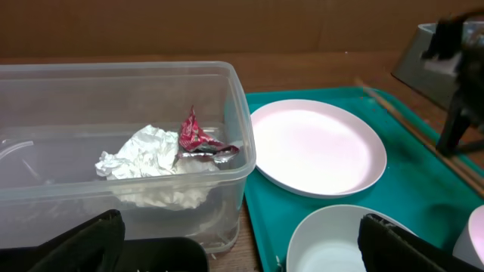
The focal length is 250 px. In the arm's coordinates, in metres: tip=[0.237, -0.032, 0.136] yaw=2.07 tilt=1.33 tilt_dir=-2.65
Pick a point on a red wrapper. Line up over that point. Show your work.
Red wrapper: pixel (200, 144)
Going straight down, the gripper lands: below the image
Offset right in the image: about -0.038 m
Offset up in the image: about 0.139 m
Image right, in the arm's axes = (cos(yaw), sin(yaw)) = (cos(2.07), sin(2.07)) = (-0.479, 0.878)
Image up, in the arm's axes = (-sin(yaw), cos(yaw)) = (-0.878, -0.479)
Move = offset right * image right + offset up * image up = -0.038 * (-0.479, 0.878) + 0.139 * (-0.878, -0.479) = (-0.104, -0.100) m
Goal = tip + move = (0.237, -0.032) + (-0.104, -0.100) = (0.133, -0.132) m
Length of the move = sqrt((-0.104)^2 + (-0.100)^2) = 0.144 m
Already lined up (within 0.02 m)? 0.144 >= 0.02, so no
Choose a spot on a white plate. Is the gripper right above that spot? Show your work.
White plate: pixel (321, 154)
Going straight down, the gripper lands: below the image
Offset right in the image: about 0.114 m
Offset up in the image: about 0.186 m
Image right, in the arm's axes = (cos(yaw), sin(yaw)) = (cos(2.07), sin(2.07)) = (-0.479, 0.878)
Image up, in the arm's axes = (-sin(yaw), cos(yaw)) = (-0.878, -0.479)
Move = offset right * image right + offset up * image up = 0.114 * (-0.479, 0.878) + 0.186 * (-0.878, -0.479) = (-0.218, 0.011) m
Goal = tip + move = (0.237, -0.032) + (-0.218, 0.011) = (0.019, -0.021) m
Length of the move = sqrt((-0.218)^2 + 0.011^2) = 0.218 m
Lined up (within 0.02 m)? 0.218 >= 0.02, so no
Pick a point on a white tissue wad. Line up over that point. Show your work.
White tissue wad: pixel (144, 159)
Going straight down, the gripper lands: below the image
Offset right in the image: about -0.099 m
Offset up in the image: about 0.134 m
Image right, in the arm's axes = (cos(yaw), sin(yaw)) = (cos(2.07), sin(2.07)) = (-0.479, 0.878)
Image up, in the arm's axes = (-sin(yaw), cos(yaw)) = (-0.878, -0.479)
Move = offset right * image right + offset up * image up = -0.099 * (-0.479, 0.878) + 0.134 * (-0.878, -0.479) = (-0.070, -0.151) m
Goal = tip + move = (0.237, -0.032) + (-0.070, -0.151) = (0.167, -0.183) m
Length of the move = sqrt((-0.070)^2 + (-0.151)^2) = 0.166 m
Already lined up (within 0.02 m)? 0.166 >= 0.02, so no
